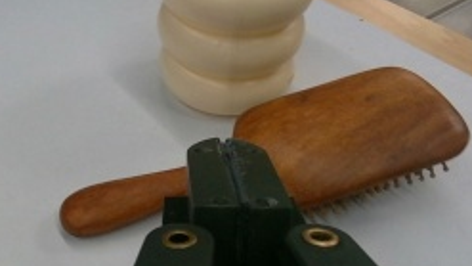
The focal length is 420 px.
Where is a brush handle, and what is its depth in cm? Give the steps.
Position in the image: (117, 201)
Edge pixels: (119, 180), (130, 223)
Apparent size = √((130 - 119)² + (223 - 180)²) = 44 px
True size ≈ 2.5 cm
Distance from the camera = focal length × true size / apparent size = 420 × 2.5 / 44 = 23.9 cm
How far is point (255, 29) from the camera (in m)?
0.25
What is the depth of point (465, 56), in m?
0.40
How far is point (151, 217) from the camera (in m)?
0.25
